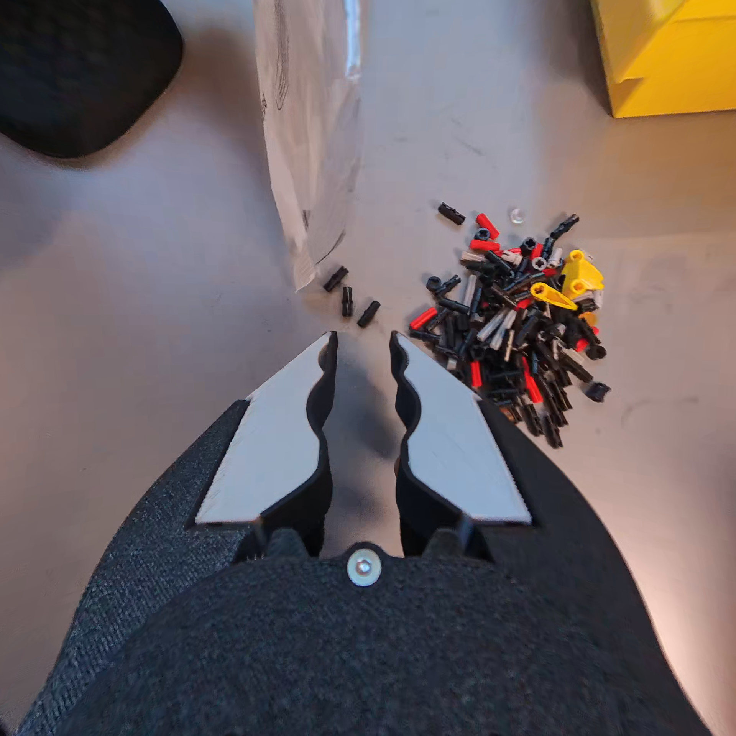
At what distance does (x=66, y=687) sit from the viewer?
0.042 meters

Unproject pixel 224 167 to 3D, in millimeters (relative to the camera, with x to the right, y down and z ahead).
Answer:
(-87, -122, 188)

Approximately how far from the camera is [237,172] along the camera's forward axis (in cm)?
18.7

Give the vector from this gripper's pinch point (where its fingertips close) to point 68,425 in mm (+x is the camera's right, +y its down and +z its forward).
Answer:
(-160, 45, 12)

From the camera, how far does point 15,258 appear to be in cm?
18.2

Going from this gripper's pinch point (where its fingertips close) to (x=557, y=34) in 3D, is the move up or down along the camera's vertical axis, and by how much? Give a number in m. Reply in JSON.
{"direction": "up", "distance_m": 0.197}

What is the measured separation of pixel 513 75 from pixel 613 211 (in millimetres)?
107

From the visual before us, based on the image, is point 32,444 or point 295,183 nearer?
point 295,183

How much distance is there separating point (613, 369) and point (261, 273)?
197 millimetres

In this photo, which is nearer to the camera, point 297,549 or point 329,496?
point 297,549

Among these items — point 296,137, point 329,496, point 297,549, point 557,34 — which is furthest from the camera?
point 557,34

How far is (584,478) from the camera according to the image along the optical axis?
0.152 metres

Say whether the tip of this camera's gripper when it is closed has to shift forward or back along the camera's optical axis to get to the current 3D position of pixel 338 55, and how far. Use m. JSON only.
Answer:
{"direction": "back", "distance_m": 0.059}

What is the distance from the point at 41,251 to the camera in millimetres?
182

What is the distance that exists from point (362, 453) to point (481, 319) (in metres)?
0.092

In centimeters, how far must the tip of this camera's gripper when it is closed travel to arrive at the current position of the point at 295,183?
7.2

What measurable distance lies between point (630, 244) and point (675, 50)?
0.276 feet

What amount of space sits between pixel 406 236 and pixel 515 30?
15.8cm

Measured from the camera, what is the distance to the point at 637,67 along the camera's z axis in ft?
0.492

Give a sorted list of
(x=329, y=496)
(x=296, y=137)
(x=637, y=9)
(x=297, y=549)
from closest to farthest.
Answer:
(x=297, y=549) < (x=329, y=496) < (x=296, y=137) < (x=637, y=9)

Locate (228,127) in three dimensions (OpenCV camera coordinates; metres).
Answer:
(-0.087, -0.150, 0.192)

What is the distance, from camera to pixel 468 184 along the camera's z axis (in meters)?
0.181

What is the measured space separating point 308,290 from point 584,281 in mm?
147

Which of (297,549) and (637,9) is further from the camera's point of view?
(637,9)

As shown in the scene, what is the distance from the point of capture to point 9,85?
178mm

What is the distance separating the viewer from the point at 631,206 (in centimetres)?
17.5

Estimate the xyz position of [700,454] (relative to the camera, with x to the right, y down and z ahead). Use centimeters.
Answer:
(16.4, 4.3, 15.2)
